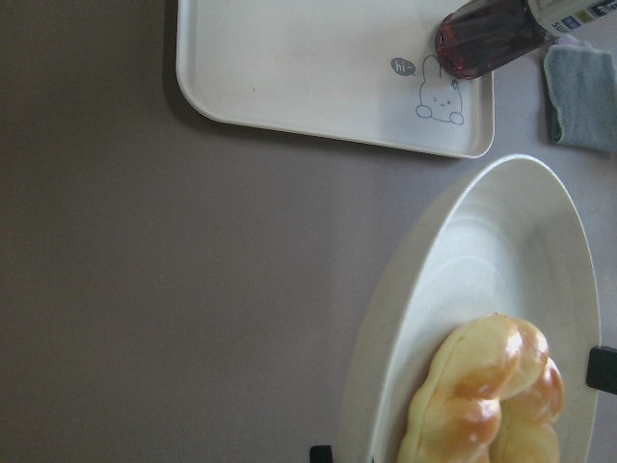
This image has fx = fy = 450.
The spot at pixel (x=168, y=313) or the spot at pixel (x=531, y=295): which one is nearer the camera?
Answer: The spot at pixel (x=531, y=295).
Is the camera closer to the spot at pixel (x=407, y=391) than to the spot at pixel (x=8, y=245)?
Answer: Yes.
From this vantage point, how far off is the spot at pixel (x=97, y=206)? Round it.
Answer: Roughly 28cm.
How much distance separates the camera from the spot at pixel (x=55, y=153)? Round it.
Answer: Roughly 28cm.
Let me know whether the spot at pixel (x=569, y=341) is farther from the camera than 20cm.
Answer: Yes.
